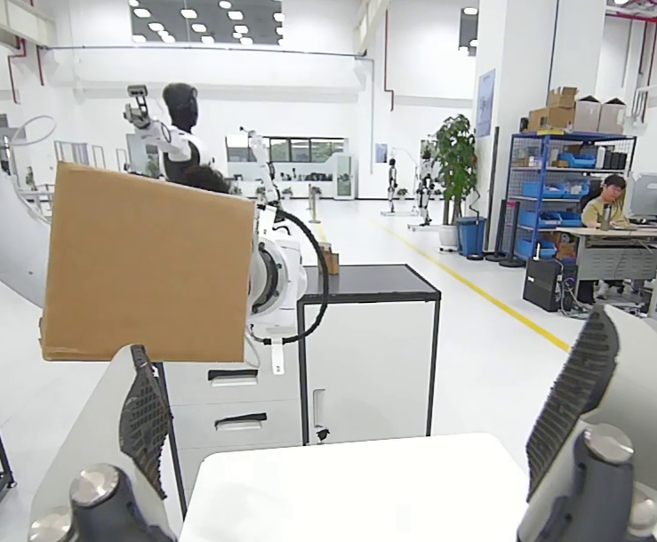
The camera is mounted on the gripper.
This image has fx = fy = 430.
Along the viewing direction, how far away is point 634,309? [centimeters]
340.8 centimeters
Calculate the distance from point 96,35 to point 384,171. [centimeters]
445.6 centimeters
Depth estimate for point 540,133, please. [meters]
4.297 meters
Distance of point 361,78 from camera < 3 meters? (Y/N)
N
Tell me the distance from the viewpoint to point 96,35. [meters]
6.619 meters
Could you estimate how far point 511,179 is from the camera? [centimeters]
469.3 centimeters
